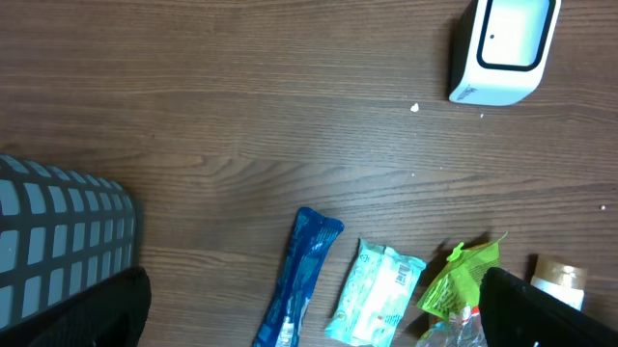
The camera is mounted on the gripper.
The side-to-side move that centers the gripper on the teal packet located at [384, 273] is 8.9 cm to the right.
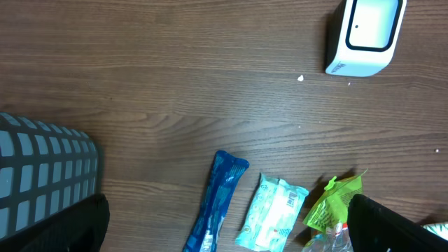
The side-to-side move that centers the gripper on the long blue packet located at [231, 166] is 1.0 cm to the right.
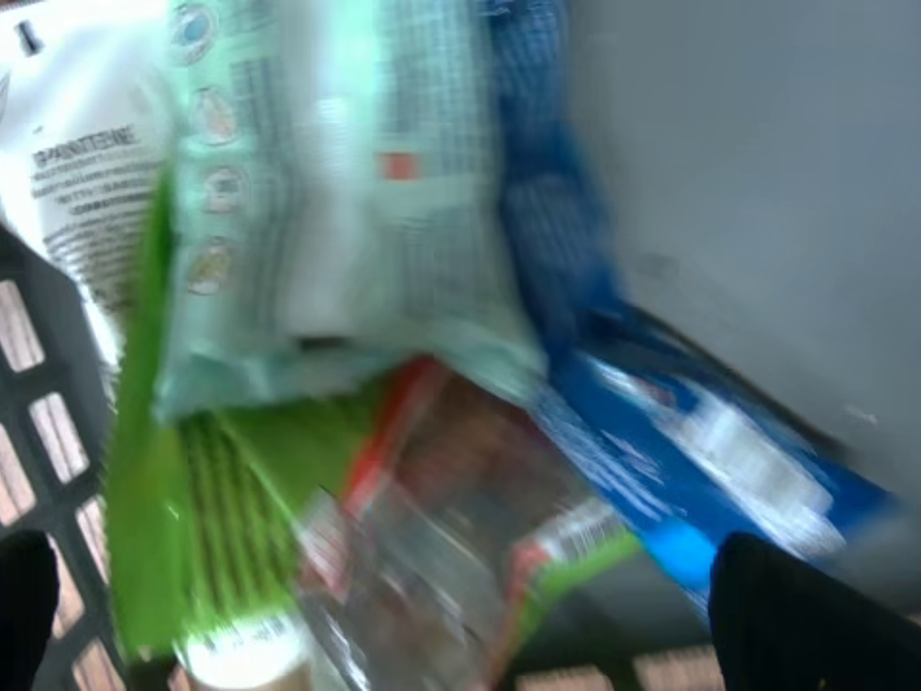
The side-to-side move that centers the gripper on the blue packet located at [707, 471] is 8.5 cm to the right.
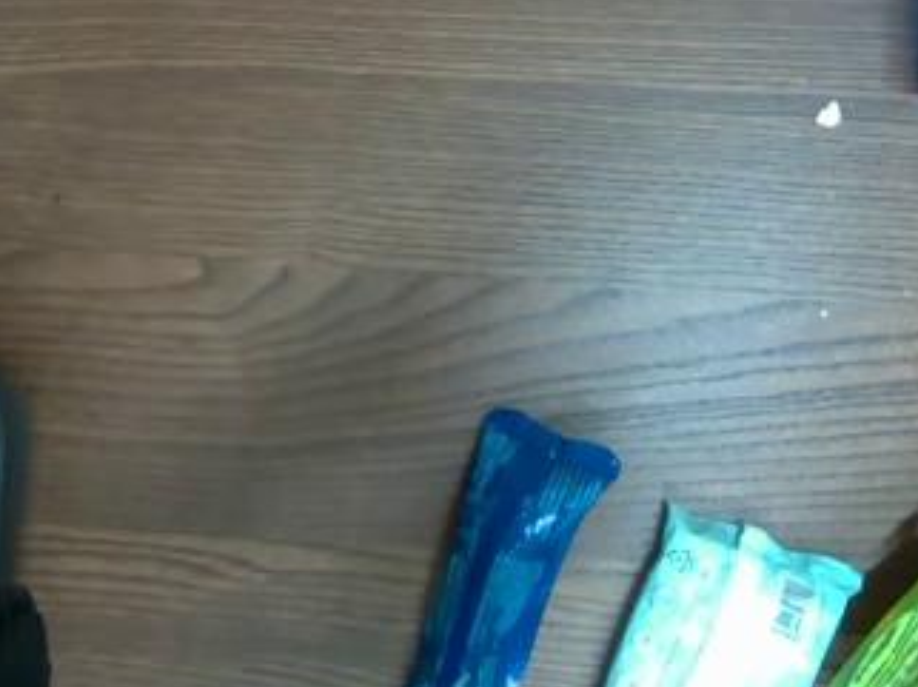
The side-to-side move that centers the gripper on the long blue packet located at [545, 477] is 1.0 cm to the right.
